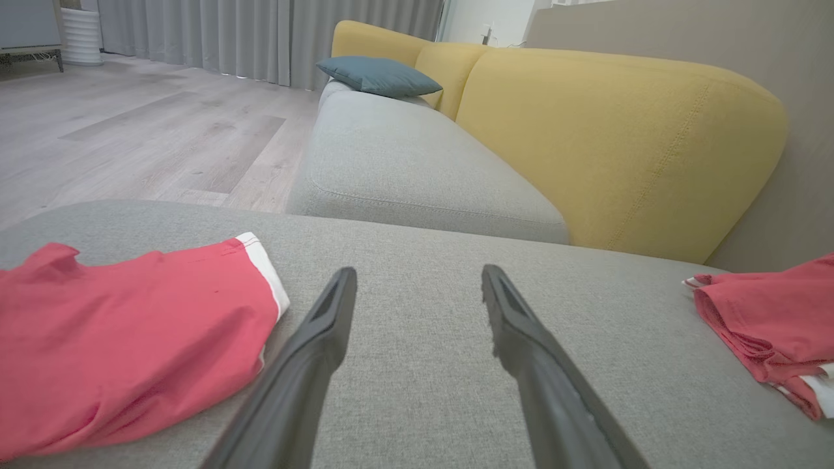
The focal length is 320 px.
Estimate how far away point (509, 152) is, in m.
1.008
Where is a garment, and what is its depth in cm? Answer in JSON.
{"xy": [134, 336], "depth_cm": 15.6}
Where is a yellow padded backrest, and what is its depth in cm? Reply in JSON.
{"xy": [641, 137], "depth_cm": 57.6}
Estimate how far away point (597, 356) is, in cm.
24.8
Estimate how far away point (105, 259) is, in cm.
23.5
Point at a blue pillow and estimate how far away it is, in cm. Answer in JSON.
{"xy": [380, 77], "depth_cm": 146.3}
